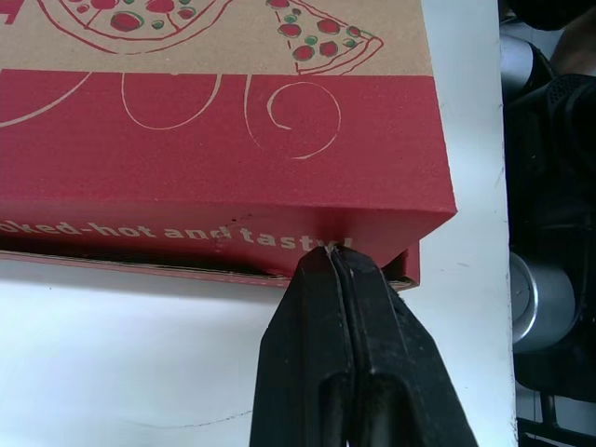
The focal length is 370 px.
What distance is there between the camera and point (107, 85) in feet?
0.359

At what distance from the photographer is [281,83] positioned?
4.10 inches

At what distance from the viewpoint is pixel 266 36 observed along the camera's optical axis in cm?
11.0

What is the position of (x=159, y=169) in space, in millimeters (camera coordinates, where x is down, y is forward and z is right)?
(-13, 94, -35)

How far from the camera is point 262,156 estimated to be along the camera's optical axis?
0.094 meters

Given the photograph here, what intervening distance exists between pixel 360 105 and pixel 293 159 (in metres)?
0.025

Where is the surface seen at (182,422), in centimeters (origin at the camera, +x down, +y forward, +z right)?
(8.1, 14.8, -4.7)

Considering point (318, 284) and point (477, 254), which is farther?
point (477, 254)

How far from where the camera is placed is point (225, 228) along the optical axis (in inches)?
3.86

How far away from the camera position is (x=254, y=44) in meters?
0.109

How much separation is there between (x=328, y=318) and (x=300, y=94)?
0.064 meters

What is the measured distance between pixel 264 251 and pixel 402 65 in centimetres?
6.8

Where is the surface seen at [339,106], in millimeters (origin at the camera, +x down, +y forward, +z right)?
(-31, 100, 11)

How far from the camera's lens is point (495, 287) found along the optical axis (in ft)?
0.568

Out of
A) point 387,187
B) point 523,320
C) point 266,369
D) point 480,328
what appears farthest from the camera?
point 523,320

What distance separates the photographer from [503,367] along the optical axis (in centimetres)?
16.1

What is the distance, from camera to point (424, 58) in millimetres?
107

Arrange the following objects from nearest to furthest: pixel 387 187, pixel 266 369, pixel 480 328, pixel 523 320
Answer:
pixel 266 369, pixel 387 187, pixel 480 328, pixel 523 320

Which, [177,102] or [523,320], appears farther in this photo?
[523,320]

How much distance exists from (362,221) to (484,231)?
12.0 cm

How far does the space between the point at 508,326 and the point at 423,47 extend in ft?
0.429

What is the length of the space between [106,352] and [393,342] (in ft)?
0.451

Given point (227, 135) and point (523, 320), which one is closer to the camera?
point (227, 135)
